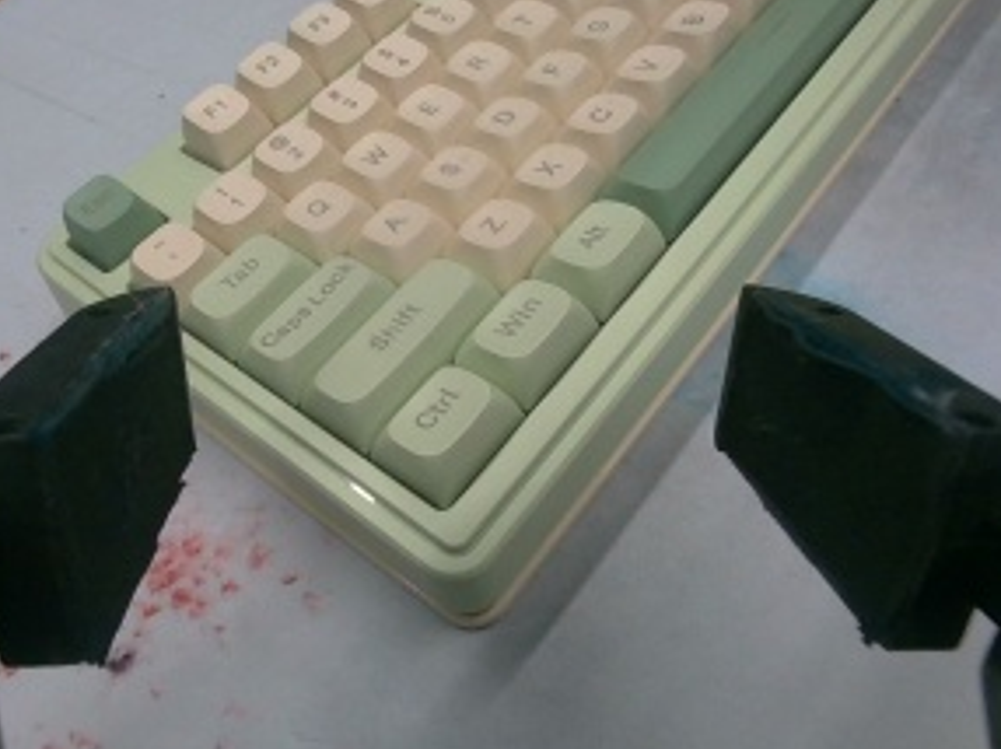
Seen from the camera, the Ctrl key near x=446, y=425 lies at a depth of 12.9 centimetres.
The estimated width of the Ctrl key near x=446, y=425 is 2.1 centimetres.
